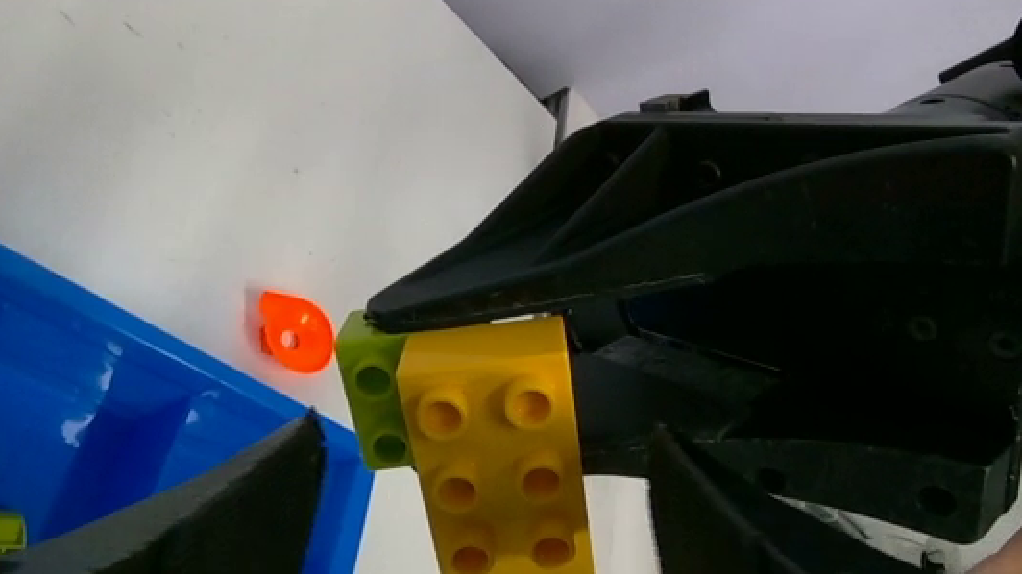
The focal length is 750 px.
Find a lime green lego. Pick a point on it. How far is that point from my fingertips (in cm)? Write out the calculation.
Where the fingertips would meet: pixel (480, 434), depth ≈ 14.9 cm
Lime green lego: pixel (369, 354), depth ≈ 15.2 cm
Forward = object depth - fingertip depth = 15.2 - 14.9 = 0.3 cm
Right of the fingertips ≈ -2.2 cm
Down from the fingertips ≈ -1.6 cm
Total distance = √(forward² + right² + down²) = √(0.3² + (-2.2)² + (-1.6)²) = 2.7 cm
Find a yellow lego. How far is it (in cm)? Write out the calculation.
Pixel: (485, 392)
Opposite edges: (424, 489), (580, 470)
Span in pixels = √((580 - 424)² + (489 - 470)²) = 157 px
Physical span ≈ 3.0 cm
Depth = focal length × physical span / span in pixels = 750 × 3.0 / 157 = 14.3 cm
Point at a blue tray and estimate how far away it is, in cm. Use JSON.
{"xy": [87, 411], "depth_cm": 35.3}
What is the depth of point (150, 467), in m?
0.33
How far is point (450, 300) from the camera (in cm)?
15.1
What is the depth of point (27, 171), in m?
0.37
